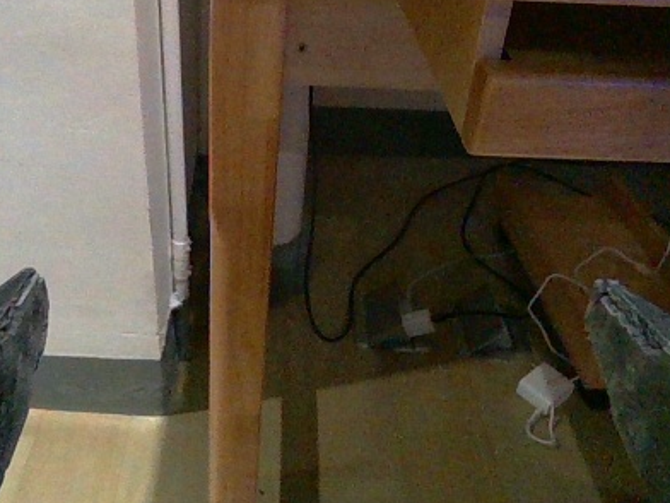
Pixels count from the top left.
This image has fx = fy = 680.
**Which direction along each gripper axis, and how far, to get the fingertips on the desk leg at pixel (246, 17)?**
1.3 cm to the left, 3.9 cm down, 24.6 cm forward

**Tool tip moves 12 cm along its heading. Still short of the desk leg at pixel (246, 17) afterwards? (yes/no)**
Yes

